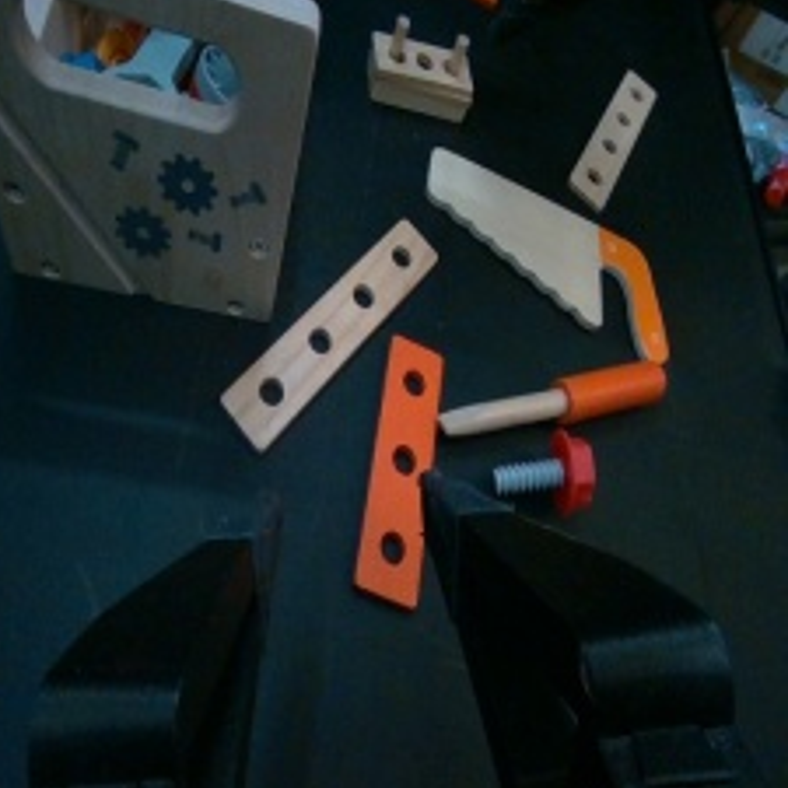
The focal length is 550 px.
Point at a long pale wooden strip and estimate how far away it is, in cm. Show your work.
Position in the image: (330, 334)
Opposite edges: (238, 426), (427, 238)
Apparent size = √((427 − 238)² + (426 − 238)²) = 267 px
Actual size ≈ 13.5 cm
Depth = focal length × actual size ÷ apparent size = 550 × 13.5 ÷ 267 = 27.8 cm
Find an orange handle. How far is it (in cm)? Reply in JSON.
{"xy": [642, 295], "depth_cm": 32.8}
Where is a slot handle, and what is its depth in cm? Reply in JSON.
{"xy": [134, 64], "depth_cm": 23.5}
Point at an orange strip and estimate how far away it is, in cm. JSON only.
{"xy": [404, 467], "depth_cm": 25.4}
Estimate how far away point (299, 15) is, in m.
0.168
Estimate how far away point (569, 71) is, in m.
0.399
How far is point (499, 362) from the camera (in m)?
0.291
